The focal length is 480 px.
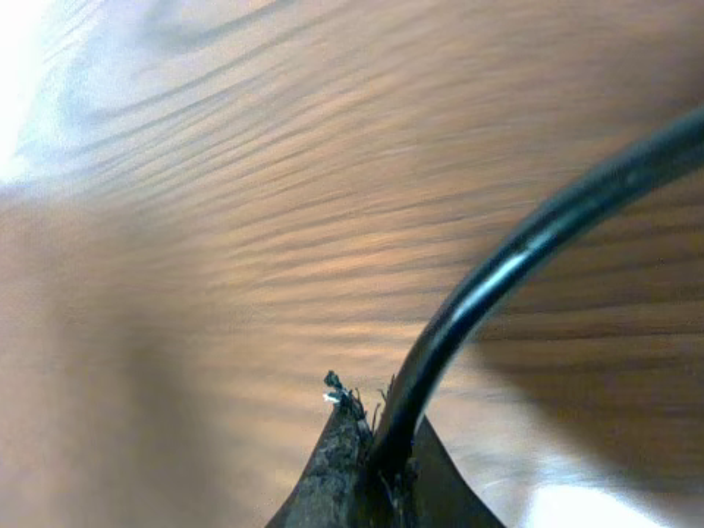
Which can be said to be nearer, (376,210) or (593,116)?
(593,116)

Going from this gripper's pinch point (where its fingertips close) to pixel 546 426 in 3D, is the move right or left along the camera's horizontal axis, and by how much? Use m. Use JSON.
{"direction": "right", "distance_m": 0.043}

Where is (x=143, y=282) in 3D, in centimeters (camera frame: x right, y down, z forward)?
(-10.4, 0.9, 24.0)

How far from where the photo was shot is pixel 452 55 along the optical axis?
0.132 meters

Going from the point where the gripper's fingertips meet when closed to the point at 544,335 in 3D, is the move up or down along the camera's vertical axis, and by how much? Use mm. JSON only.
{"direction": "up", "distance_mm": 17}

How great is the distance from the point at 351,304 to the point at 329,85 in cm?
7.5

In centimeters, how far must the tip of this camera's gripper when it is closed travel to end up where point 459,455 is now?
4.3

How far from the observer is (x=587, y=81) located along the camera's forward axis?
0.109 m

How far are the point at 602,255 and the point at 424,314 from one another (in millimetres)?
49

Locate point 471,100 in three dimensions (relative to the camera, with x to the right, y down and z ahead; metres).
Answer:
(0.033, -0.044, 0.128)

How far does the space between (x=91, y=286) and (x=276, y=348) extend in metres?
0.162

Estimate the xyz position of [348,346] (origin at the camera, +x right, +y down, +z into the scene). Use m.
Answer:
(-0.001, 0.026, 0.151)

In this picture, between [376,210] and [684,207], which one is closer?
[684,207]

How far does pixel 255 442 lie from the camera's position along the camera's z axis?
178mm

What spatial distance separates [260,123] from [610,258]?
13.5cm

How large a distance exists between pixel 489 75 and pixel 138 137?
0.639 feet

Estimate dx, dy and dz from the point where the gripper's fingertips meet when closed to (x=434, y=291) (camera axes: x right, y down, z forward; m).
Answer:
(0.021, -0.027, 0.037)

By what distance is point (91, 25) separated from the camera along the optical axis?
0.302 metres

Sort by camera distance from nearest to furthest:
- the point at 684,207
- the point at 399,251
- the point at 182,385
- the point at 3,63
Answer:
1. the point at 684,207
2. the point at 399,251
3. the point at 182,385
4. the point at 3,63

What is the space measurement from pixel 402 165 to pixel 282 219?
0.054 m

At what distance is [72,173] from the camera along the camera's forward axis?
30.7 centimetres

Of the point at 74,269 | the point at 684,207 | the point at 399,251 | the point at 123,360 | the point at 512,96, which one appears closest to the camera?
the point at 684,207

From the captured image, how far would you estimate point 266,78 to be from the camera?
0.186 metres

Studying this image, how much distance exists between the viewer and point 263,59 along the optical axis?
0.188 m

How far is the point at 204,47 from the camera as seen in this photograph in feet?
0.705

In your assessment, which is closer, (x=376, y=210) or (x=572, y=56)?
(x=572, y=56)

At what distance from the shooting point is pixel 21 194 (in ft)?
1.221
